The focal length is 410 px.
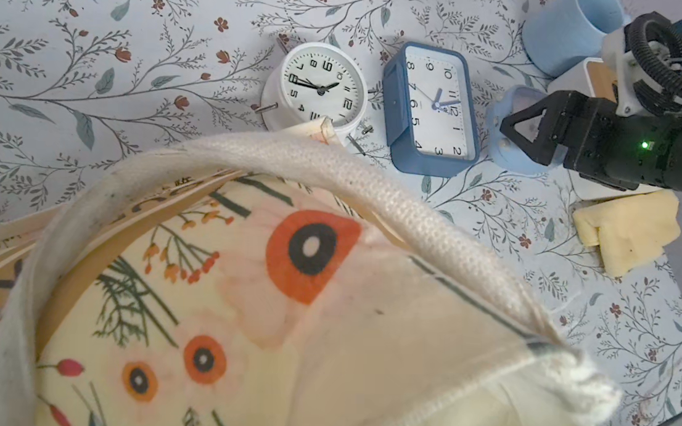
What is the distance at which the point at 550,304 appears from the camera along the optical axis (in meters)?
0.545

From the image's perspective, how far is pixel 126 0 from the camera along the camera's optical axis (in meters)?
0.415

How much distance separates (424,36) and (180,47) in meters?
0.317

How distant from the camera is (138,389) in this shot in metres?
0.134

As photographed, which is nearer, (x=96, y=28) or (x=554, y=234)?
(x=96, y=28)

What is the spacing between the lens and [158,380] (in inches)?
5.31

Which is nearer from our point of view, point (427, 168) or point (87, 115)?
point (87, 115)

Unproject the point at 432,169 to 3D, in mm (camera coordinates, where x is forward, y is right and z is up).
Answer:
(499, 102, 46)

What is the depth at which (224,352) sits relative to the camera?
136 millimetres

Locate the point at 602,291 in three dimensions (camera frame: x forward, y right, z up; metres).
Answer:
(0.591, 0.343, -0.100)

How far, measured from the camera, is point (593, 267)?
1.951 ft

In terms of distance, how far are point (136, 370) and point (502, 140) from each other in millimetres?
487

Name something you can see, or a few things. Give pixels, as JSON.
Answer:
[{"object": "light blue square alarm clock", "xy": [501, 108]}]

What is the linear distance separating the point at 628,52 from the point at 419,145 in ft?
0.650

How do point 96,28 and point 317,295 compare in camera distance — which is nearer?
point 317,295

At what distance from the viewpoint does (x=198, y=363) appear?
0.446ft

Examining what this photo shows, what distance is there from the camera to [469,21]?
0.614 meters

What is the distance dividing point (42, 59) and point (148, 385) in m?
0.371
